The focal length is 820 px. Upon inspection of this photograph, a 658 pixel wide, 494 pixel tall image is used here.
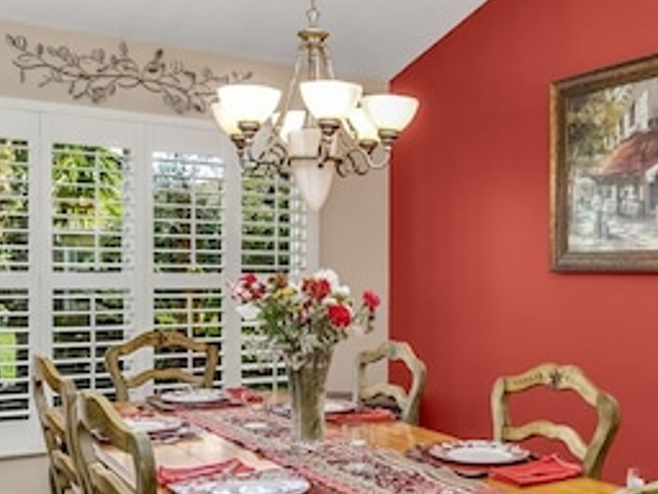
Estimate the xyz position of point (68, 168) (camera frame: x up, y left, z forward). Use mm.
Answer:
(387, 1258, 4123)

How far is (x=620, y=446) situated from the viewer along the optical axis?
342 centimetres

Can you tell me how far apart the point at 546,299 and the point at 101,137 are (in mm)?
2323

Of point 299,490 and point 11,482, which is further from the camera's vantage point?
point 11,482

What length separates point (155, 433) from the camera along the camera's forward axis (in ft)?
8.96

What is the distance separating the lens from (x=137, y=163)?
429 cm

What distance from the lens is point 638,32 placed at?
131 inches

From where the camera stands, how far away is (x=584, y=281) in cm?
360

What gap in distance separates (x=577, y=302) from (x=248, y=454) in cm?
181

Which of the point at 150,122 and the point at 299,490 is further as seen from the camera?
the point at 150,122

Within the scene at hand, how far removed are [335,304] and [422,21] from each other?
2.48 meters

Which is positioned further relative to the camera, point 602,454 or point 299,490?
point 602,454

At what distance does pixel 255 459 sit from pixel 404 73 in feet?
9.95

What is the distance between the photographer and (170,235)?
4340 mm

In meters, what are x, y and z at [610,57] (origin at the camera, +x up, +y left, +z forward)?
(0.82, -1.23, 3.45)

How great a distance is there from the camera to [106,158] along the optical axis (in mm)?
4206

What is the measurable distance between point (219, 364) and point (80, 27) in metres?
1.88

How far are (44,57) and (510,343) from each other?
2.69 m

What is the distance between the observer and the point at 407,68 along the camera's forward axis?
486 centimetres

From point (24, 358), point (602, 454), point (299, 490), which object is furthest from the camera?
point (24, 358)

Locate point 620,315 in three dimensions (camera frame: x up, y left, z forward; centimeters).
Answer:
(-29, -125, 343)

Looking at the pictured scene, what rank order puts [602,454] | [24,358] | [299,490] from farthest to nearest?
[24,358], [602,454], [299,490]

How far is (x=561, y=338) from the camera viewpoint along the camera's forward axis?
12.2 ft
